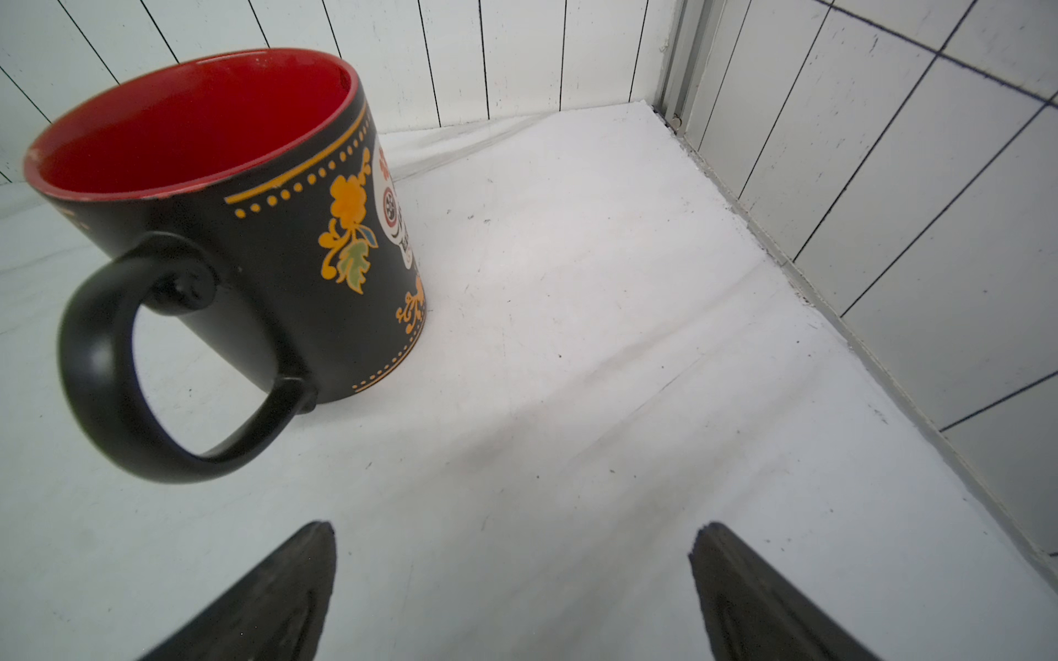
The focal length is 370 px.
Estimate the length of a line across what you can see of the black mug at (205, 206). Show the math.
Actual span ≈ 14.5 cm
Edges: (165, 69), (273, 438)
Span in pixels = √((273 − 165)² + (438 − 69)²) = 384 px
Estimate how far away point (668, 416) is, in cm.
17.4
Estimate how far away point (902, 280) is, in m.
0.230
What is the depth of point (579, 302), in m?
0.216
